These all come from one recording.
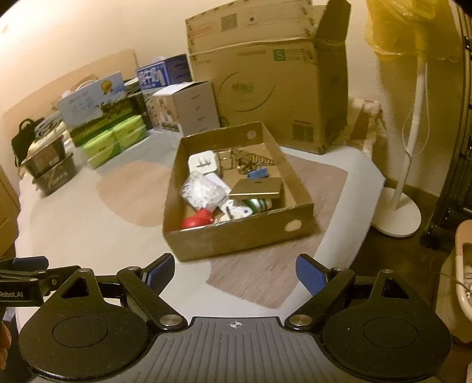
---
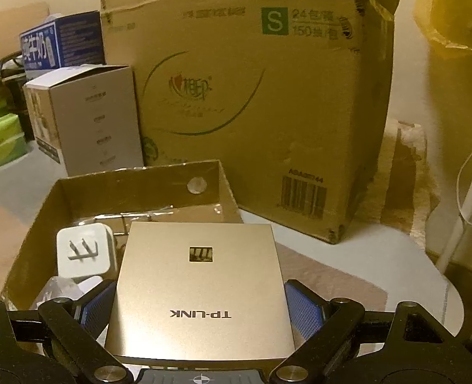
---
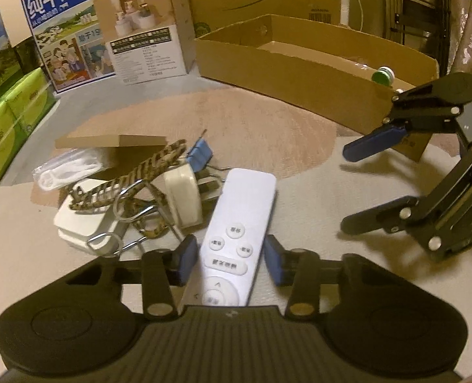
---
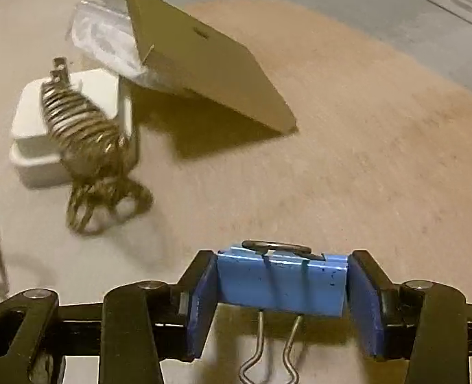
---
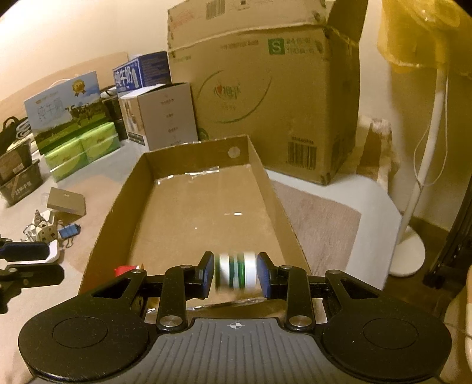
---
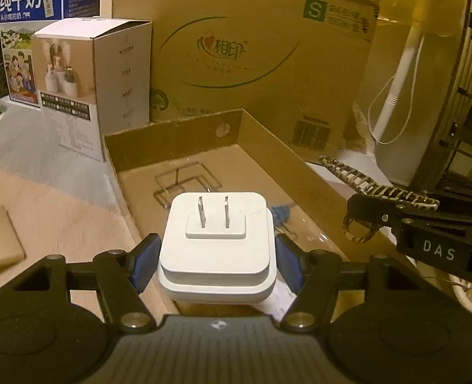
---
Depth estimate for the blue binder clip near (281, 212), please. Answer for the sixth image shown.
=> Roughly 33.9cm.
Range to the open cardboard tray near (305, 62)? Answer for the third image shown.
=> It's 22.1cm away.
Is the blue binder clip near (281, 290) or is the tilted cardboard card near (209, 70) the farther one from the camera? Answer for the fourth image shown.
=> The tilted cardboard card lies farther out.
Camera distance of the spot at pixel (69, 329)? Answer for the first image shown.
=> It's roughly 4.1cm from the lens.
